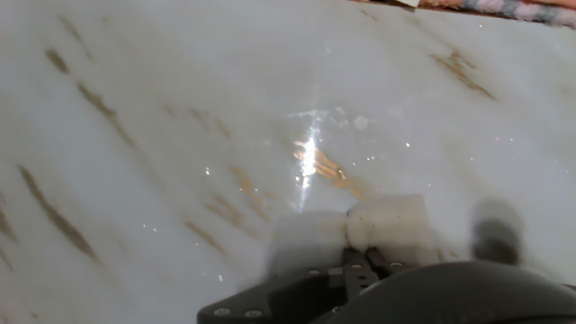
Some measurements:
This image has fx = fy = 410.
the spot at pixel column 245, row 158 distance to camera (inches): 9.2
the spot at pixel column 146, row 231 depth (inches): 9.1
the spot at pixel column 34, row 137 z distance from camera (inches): 9.4
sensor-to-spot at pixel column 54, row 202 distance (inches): 9.2
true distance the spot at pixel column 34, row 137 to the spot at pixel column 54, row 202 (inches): 1.6
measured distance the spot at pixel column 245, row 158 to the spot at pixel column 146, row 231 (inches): 2.7
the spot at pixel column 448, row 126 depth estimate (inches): 9.1
